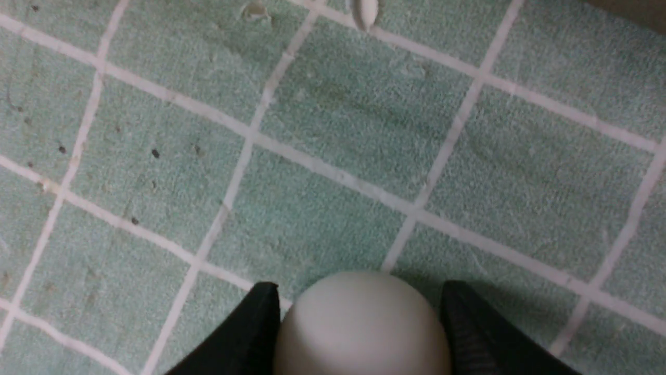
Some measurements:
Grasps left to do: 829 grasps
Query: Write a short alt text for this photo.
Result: A close view of a rounded object between dark gripper fingers over a checked surface.
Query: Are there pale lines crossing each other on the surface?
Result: Yes, pale lines cross to form a grid.
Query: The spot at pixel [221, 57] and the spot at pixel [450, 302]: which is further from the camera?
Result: spot at pixel [221, 57]
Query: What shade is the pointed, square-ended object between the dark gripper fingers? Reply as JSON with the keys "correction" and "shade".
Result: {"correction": "The object between the fingers has a rounded top, not a pointed, square end.", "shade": "pale pinkish white"}
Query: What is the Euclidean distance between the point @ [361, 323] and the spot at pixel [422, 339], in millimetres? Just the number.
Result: 13
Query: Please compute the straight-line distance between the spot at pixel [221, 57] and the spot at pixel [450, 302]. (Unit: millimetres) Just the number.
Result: 94
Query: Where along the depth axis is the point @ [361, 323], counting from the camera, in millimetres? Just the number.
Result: 98
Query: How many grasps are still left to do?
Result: 829 grasps
